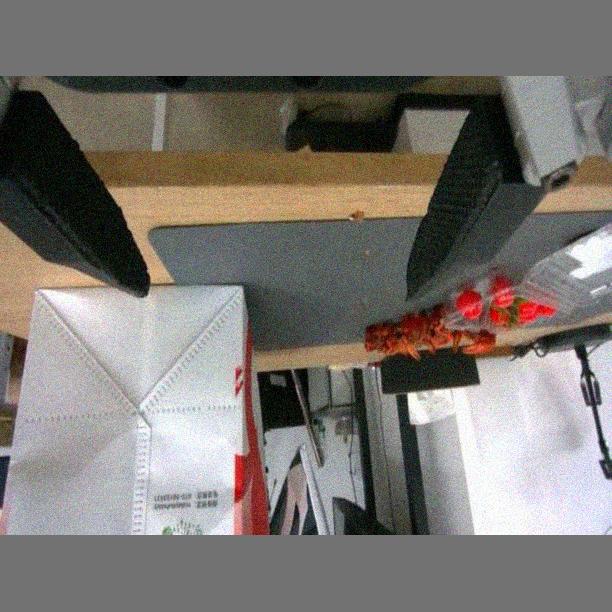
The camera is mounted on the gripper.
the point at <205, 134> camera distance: 127.7 cm
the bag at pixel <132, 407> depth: 27.9 cm
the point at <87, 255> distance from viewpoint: 9.1 cm
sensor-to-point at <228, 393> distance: 29.6 cm
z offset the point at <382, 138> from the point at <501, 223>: 119.7 cm
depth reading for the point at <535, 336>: 79.1 cm
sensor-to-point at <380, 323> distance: 51.6 cm
